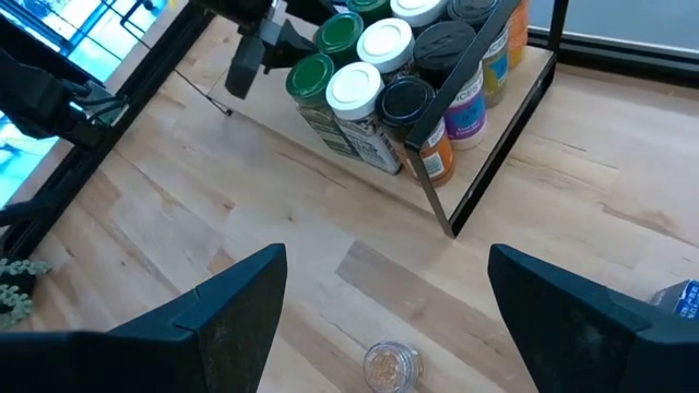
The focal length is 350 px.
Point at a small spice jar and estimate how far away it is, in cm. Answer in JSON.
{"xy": [387, 42], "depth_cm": 27.2}
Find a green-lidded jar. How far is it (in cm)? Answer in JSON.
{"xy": [311, 72], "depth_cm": 29.1}
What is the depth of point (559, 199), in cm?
32.6
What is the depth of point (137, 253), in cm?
50.9
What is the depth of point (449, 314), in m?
0.323
